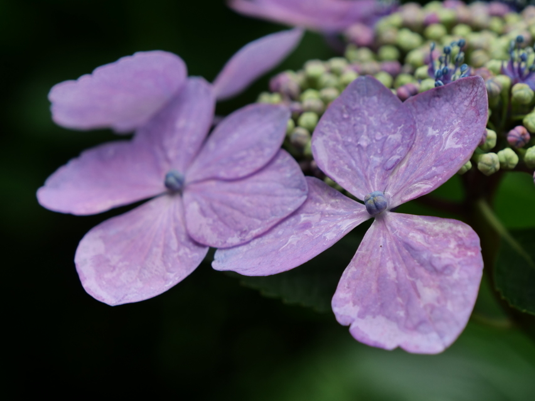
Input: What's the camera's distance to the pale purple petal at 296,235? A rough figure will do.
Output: About 103 mm
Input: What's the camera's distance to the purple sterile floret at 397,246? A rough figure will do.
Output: About 99 mm
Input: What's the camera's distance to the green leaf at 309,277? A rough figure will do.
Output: About 118 mm
